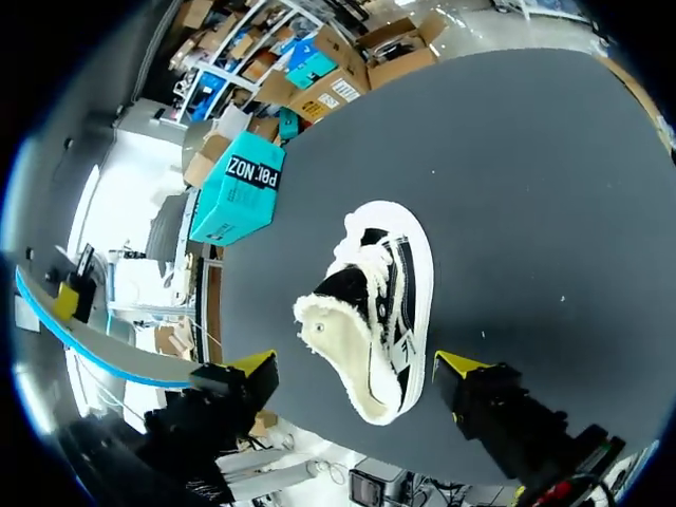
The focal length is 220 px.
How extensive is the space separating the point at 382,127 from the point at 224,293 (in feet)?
2.215

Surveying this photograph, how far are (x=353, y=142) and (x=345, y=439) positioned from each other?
0.521 metres

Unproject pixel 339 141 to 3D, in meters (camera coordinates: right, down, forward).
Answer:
(-0.027, -0.260, 0.393)

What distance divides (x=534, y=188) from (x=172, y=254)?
3.124 m

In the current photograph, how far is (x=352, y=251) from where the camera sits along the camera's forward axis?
0.714ft

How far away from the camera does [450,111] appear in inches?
9.74

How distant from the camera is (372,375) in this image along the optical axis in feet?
0.841

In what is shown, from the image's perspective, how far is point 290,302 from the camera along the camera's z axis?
40.4cm

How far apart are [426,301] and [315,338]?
0.123m

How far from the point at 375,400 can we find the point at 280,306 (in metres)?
0.267

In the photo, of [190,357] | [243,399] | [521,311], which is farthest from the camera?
[190,357]

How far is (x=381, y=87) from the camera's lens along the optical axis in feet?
1.146

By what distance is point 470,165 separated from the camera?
8.90 inches

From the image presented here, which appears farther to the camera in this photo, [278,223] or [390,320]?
[278,223]

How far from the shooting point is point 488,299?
200mm

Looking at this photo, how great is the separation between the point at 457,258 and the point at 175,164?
3.670 m

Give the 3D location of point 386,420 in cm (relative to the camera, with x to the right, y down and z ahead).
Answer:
(3.6, 16.6, 20.2)

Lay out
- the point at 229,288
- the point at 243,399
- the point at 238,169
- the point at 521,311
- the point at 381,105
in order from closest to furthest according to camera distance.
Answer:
the point at 243,399
the point at 521,311
the point at 381,105
the point at 238,169
the point at 229,288

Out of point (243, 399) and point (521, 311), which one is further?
point (521, 311)

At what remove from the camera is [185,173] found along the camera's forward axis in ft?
4.166

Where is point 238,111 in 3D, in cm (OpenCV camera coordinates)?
(-100.2, -138.3, 137.0)

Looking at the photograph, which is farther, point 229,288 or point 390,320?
point 229,288

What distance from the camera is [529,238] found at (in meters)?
0.176
